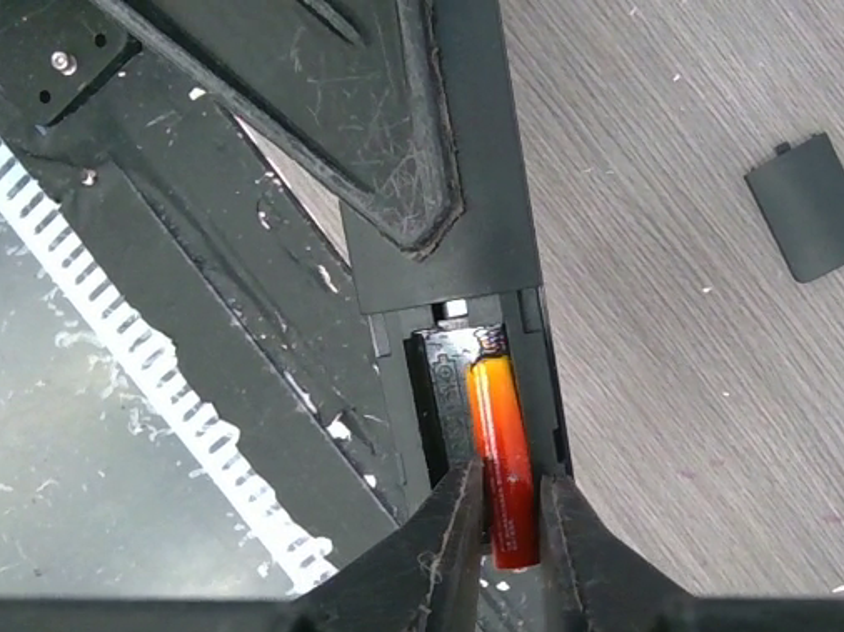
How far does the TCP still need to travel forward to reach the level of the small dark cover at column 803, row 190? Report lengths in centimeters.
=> approximately 19.0cm
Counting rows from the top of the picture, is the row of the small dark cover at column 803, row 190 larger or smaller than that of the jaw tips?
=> smaller
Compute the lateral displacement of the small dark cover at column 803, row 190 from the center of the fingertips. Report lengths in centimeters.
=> 12.4cm to the right
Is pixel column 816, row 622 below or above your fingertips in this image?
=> below
